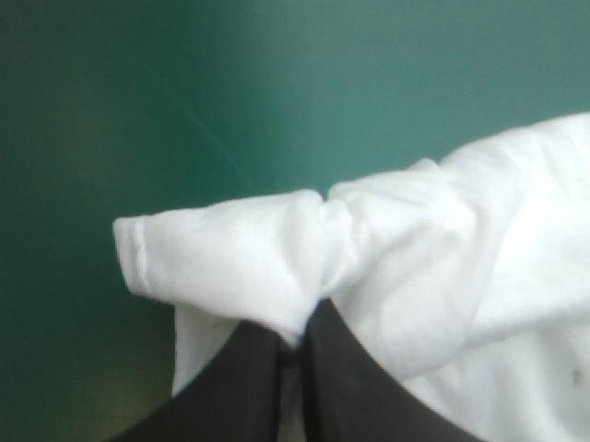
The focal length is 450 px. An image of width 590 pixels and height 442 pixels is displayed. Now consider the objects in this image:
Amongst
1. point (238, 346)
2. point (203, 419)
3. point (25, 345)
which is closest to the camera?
point (203, 419)

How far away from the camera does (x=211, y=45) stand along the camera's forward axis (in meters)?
0.20

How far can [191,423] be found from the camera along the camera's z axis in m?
0.06

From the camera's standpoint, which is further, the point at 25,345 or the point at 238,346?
the point at 25,345

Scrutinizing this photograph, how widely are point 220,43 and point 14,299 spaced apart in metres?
0.14

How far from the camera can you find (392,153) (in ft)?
0.60

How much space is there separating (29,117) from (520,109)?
20.8 centimetres

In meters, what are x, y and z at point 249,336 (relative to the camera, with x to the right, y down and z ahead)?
(-0.008, 0.027, 0.089)

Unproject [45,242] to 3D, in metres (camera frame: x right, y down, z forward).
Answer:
(-0.100, 0.018, 0.187)

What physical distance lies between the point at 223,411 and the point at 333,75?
0.16m

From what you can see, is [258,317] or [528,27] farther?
[528,27]

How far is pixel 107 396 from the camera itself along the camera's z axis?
0.555 ft

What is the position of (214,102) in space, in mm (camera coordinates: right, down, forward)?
(-33, -41, 196)

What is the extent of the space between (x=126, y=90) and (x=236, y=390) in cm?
16.6

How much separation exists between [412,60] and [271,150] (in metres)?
0.07

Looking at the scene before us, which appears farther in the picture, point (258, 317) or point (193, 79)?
point (193, 79)

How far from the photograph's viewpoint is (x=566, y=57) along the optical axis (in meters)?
0.19

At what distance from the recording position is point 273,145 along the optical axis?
0.19 m

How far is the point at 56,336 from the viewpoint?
0.18m

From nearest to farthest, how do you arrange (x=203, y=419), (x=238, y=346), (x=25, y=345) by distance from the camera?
(x=203, y=419), (x=238, y=346), (x=25, y=345)

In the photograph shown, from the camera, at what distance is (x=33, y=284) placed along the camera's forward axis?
0.18 m

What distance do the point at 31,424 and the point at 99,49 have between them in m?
0.16

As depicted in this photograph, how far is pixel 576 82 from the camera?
18.5 centimetres
